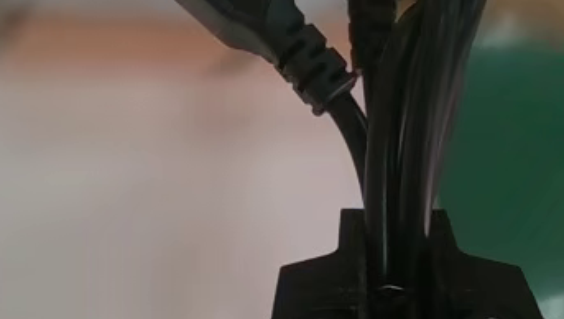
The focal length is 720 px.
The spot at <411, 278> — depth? That's 12.7 cm.
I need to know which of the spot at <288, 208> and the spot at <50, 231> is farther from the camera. Probably the spot at <288, 208>.
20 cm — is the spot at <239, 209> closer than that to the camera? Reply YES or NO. NO
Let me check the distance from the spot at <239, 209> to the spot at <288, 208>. Close to 2.5 cm.
